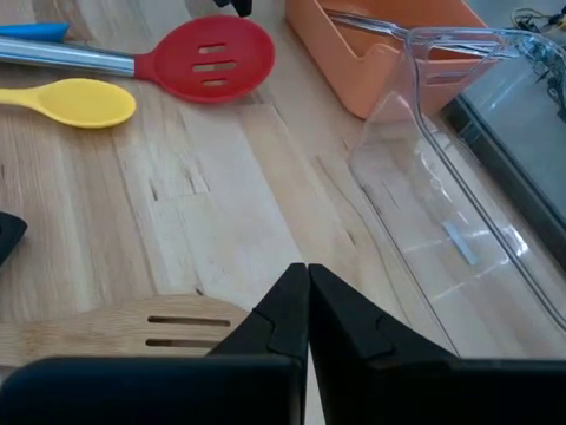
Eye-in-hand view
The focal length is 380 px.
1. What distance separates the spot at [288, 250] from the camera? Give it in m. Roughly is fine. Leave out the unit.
0.26
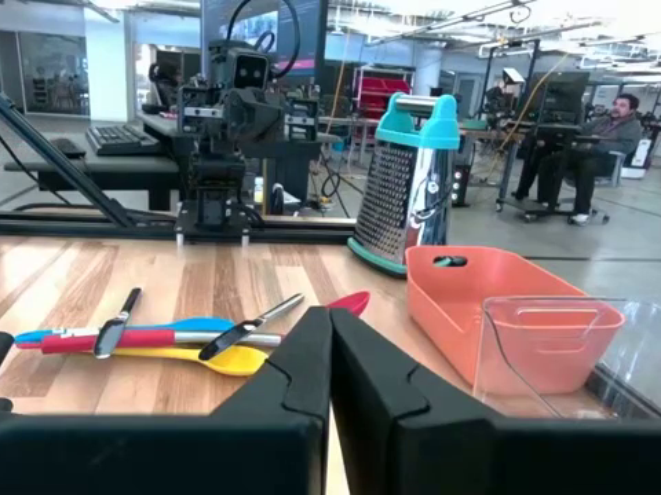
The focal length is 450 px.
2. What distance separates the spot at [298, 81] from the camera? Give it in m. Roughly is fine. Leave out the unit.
1.04
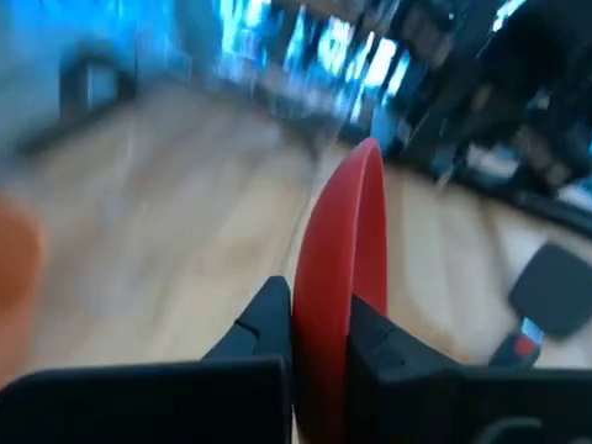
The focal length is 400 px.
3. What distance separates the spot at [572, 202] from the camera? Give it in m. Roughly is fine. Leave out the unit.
0.64
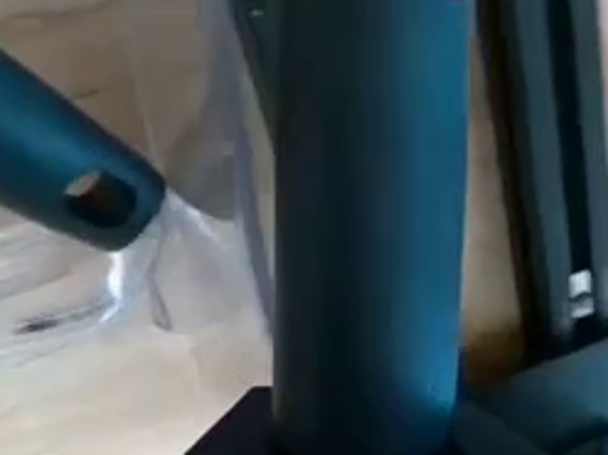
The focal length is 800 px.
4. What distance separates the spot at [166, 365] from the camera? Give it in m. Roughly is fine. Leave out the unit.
0.21
